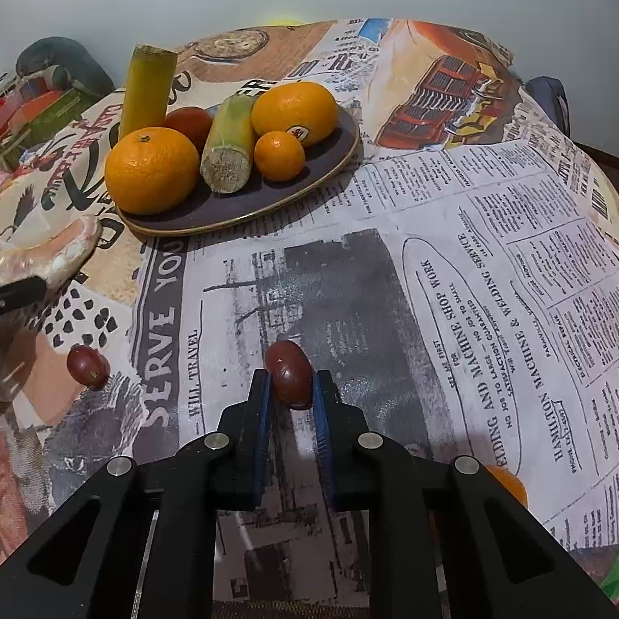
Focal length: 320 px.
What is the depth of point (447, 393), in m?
0.115
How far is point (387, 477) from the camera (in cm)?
6.3
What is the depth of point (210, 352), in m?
0.142
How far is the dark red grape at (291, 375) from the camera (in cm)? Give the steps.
Real size: about 2.9 cm
Endpoints: (280, 340), (302, 409)
Apparent size = sqrt((302 - 280)^2 + (409 - 340)^2) = 72 px
Distance from the camera = focal length * real size / apparent size = 320 * 2.9 / 72 = 12.9 cm
